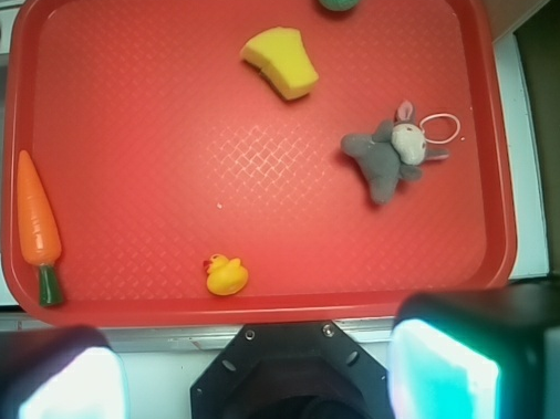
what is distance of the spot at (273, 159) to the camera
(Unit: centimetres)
about 30.7 cm

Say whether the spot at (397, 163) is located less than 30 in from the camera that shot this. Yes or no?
yes

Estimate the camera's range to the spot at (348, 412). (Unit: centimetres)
about 20.2 cm

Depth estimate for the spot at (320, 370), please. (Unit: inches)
about 9.8 in

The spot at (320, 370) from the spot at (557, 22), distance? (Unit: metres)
about 0.348 m

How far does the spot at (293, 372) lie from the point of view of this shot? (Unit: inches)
about 9.7 in

